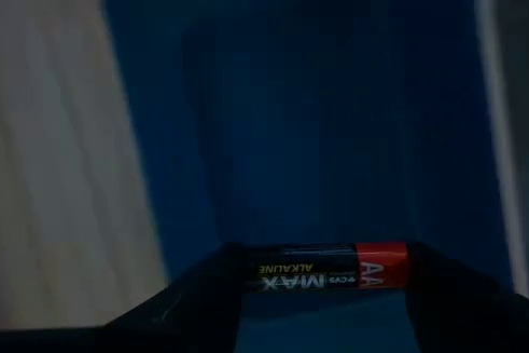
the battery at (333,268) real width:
12 millimetres.
